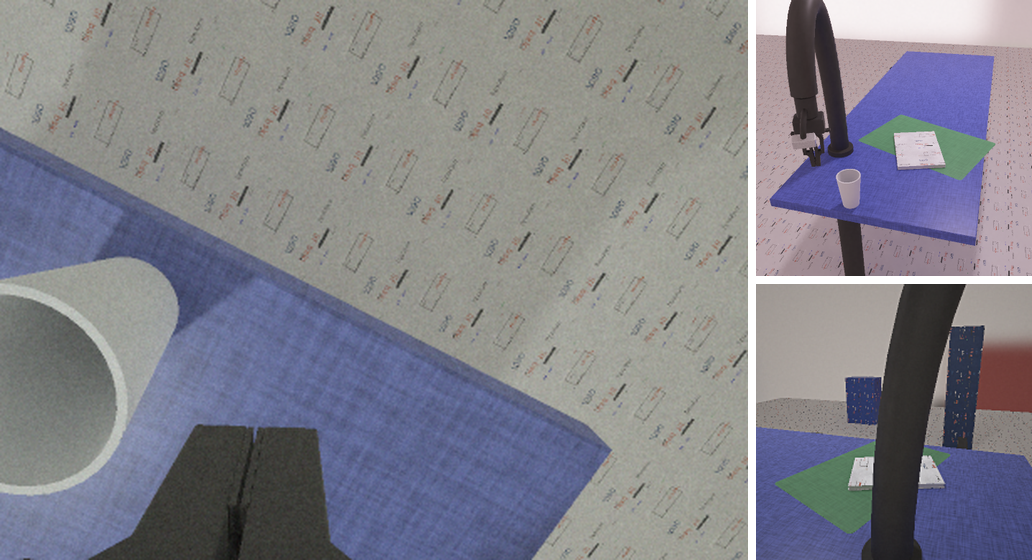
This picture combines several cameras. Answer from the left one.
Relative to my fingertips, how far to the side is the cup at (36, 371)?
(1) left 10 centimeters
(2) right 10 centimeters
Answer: 1
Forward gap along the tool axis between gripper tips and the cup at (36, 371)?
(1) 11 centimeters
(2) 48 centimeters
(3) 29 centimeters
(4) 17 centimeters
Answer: 1
